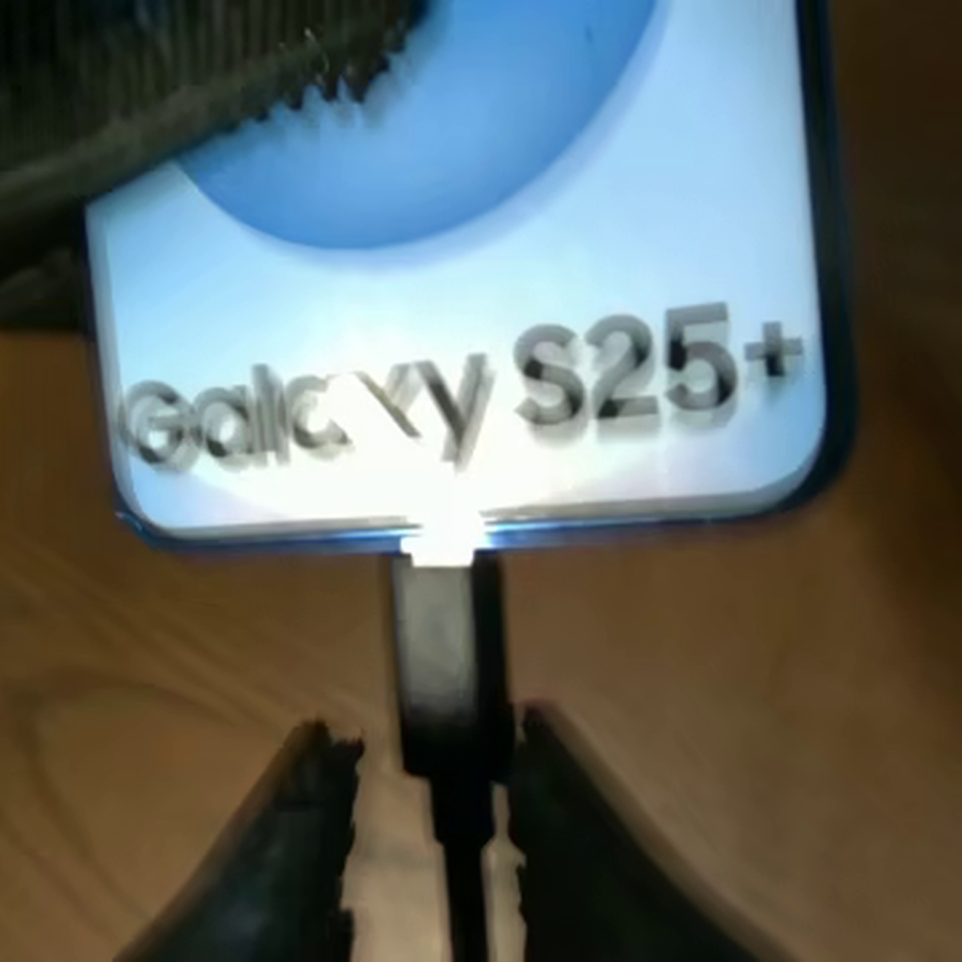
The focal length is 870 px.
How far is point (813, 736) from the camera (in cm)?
23.2
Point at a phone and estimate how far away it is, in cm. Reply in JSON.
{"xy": [468, 292], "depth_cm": 7.4}
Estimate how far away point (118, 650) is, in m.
0.33
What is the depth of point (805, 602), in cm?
24.2
